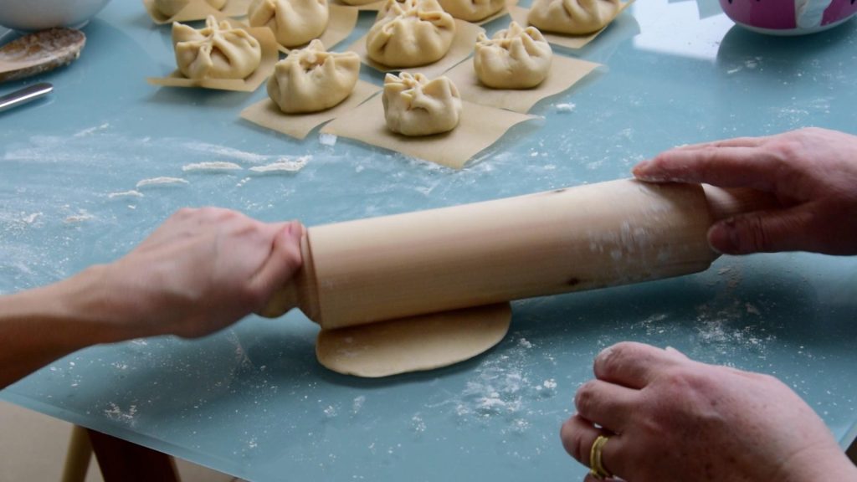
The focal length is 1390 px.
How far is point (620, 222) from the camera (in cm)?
83.9
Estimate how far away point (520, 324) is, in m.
0.854
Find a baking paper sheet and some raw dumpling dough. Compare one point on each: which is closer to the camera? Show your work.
Baking paper sheet: at (306, 120), depth ~ 106.0 cm
Raw dumpling dough: at (413, 342), depth ~ 83.8 cm
Compare the depths: 83.8 < 106.0
Closer to the camera: raw dumpling dough
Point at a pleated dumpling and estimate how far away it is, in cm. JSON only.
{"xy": [313, 79], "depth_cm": 106.1}
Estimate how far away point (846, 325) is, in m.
0.826
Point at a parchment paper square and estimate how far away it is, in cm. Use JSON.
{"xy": [429, 146], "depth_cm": 101.1}
